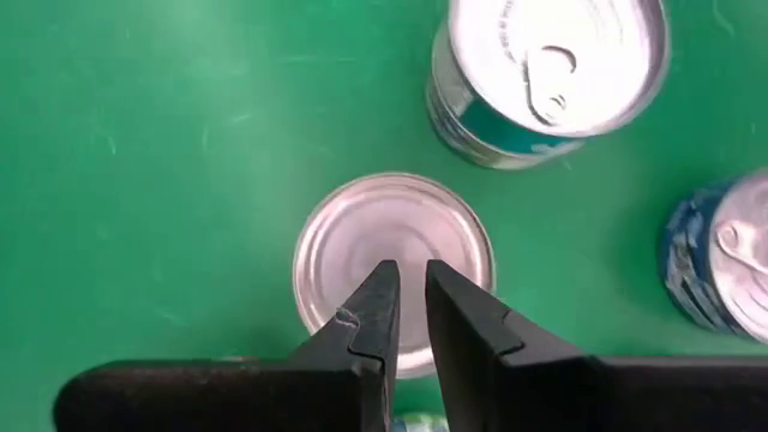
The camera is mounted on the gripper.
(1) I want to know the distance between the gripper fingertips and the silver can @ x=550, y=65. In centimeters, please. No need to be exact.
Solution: 10 cm
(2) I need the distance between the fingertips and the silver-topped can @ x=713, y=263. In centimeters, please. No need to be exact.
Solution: 16 cm
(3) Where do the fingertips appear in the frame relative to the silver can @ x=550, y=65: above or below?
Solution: below
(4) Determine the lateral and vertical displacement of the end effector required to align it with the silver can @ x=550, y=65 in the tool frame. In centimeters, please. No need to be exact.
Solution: right 5 cm and up 6 cm
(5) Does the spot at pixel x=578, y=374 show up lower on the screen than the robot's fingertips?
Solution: yes
